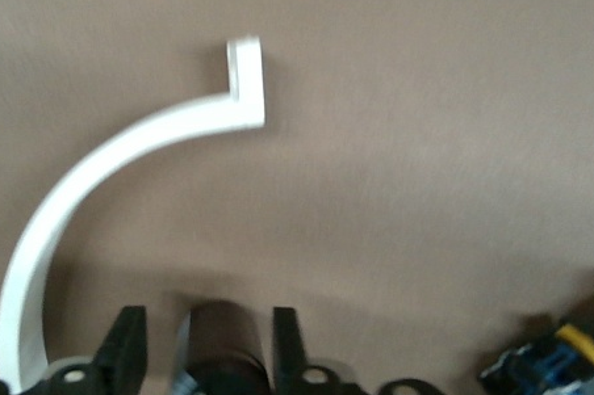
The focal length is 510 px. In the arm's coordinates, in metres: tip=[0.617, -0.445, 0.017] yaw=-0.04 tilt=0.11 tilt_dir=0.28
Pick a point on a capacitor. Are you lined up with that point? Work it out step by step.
Capacitor: pixel (222, 366)
Going straight down, the gripper lands at: (207, 354)
Gap right in the picture ≈ 0.003 m
Gap up in the picture ≈ 0.009 m, after correcting for the viewing angle (in raw pixels, the point is below the landing spot)
Picture right, in the arm's axes = (cos(yaw), sin(yaw)) = (cos(-0.04), sin(-0.04)) = (0.999, -0.040)
Picture up, in the arm's axes = (-sin(yaw), cos(yaw)) = (0.040, 0.999)
Move = gap right * picture right + gap up * picture up = 0.003 * (0.999, -0.040) + 0.009 * (0.040, 0.999) = (0.003, 0.009) m
Target = tip + move = (0.617, -0.445) + (0.003, 0.009) = (0.620, -0.436) m
Length of the move = sqrt(0.003^2 + 0.009^2) = 0.009 m
Lined up (within 0.02 m)? 0.009 < 0.02, so yes
